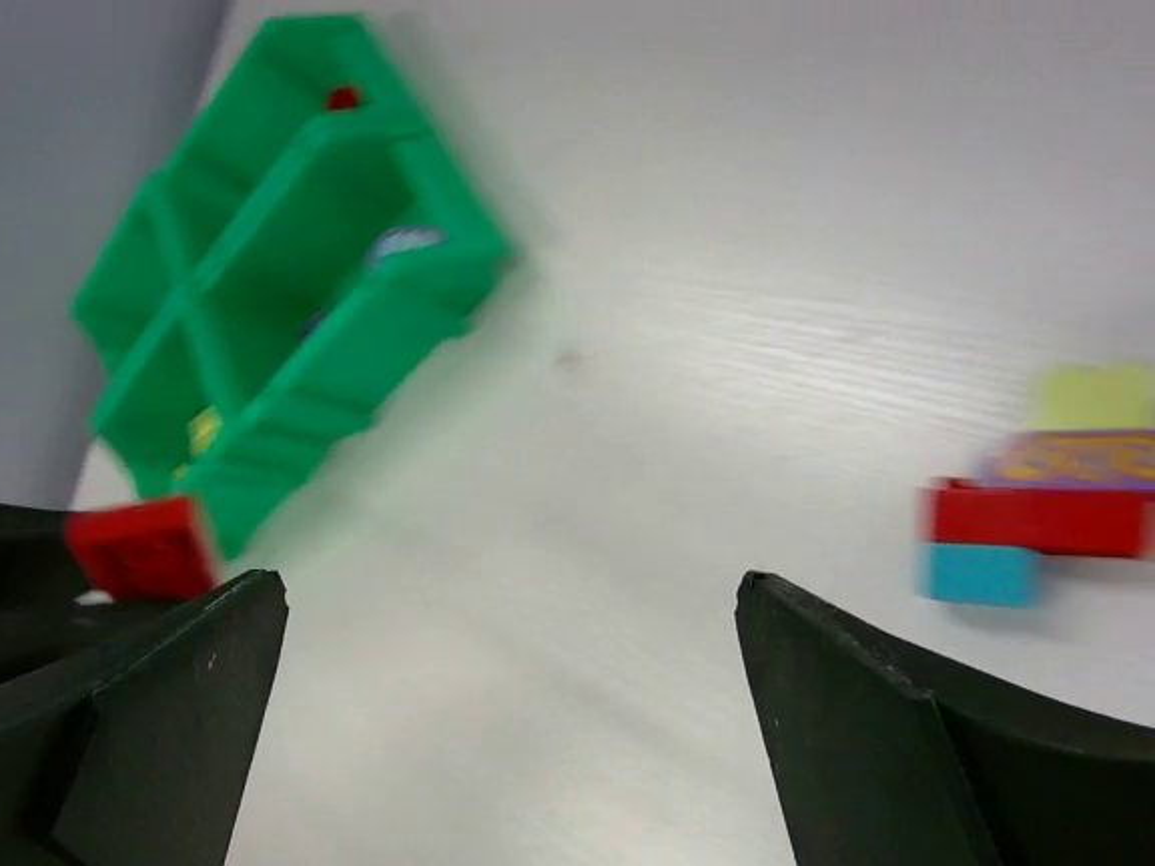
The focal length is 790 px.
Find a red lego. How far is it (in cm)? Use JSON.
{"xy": [145, 550], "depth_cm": 22.2}
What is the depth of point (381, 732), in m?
0.45
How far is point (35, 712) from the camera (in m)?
0.08
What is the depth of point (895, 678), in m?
0.09
